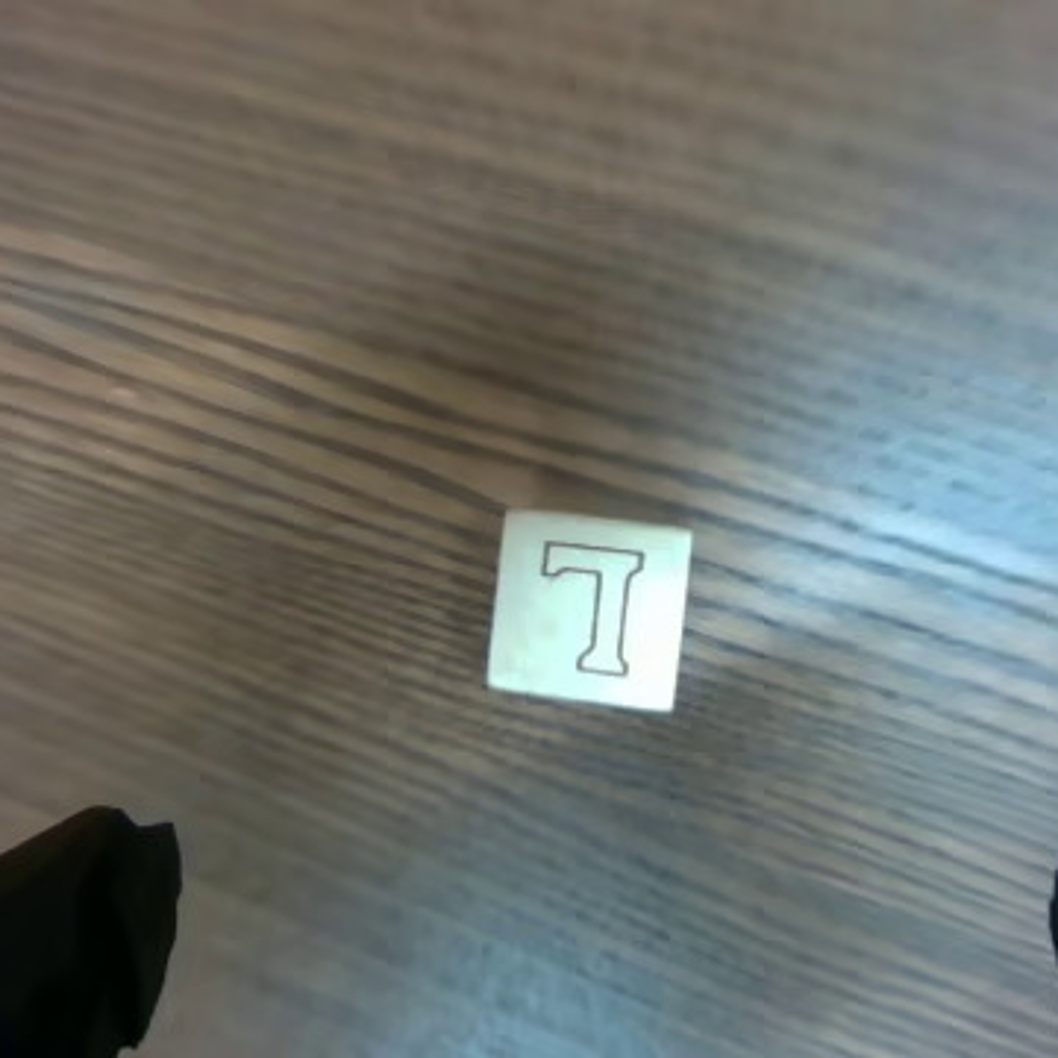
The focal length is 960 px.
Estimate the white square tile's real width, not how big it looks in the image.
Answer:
2.9 cm
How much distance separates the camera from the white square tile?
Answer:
15.2 cm
